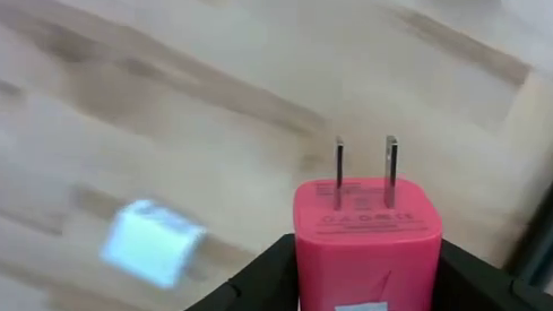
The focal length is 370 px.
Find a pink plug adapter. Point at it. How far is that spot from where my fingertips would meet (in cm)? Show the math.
Where the fingertips would meet: at (366, 253), depth ≈ 10.9 cm
Pink plug adapter: at (368, 222), depth ≈ 8.5 cm
Ahead = object depth − fingertip depth = 8.5 − 10.9 = -2.4 cm
Right of the fingertips ≈ -0.2 cm
Down from the fingertips ≈ -1.1 cm
Total distance = √(ahead² + right² + down²) = √((-2.4)² + (-0.2)² + (-1.1)²) = 2.6 cm
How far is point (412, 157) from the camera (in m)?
0.23
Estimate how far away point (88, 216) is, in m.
0.24
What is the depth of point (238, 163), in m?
0.23
